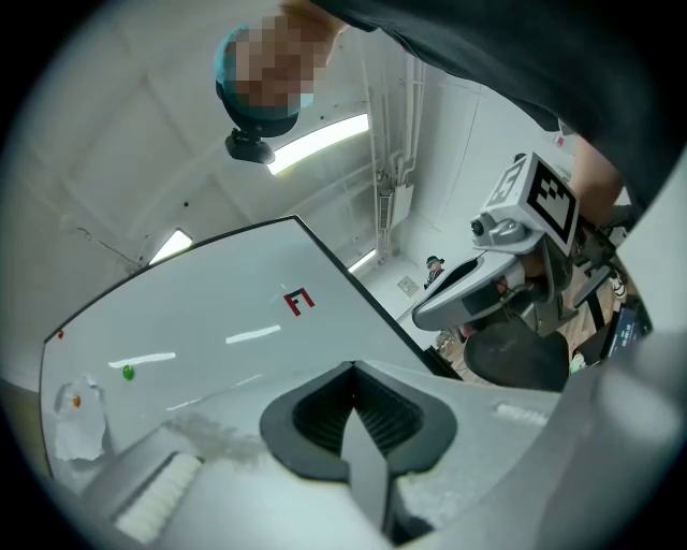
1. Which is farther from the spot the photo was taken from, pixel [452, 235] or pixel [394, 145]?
Pixel [452, 235].
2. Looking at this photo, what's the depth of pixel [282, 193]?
227cm.
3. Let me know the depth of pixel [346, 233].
359cm.
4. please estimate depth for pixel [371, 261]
472cm.
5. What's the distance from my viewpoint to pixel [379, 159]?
252cm.
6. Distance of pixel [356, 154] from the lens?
240cm.
